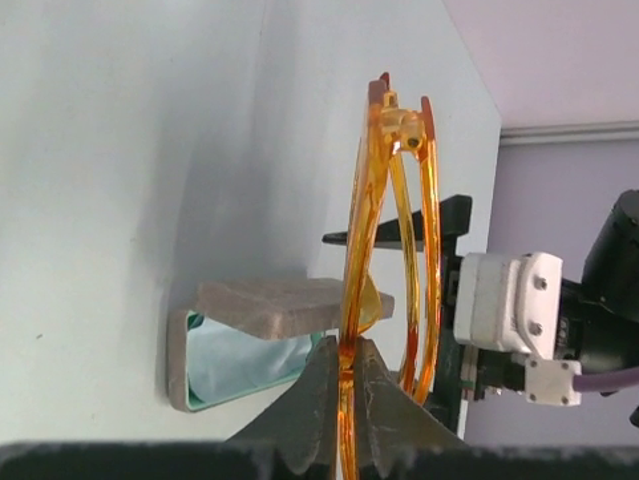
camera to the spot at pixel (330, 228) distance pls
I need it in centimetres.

47.8 cm

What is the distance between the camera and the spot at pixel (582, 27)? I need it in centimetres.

69.0 cm

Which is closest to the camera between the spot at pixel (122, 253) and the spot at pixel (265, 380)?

The spot at pixel (122, 253)

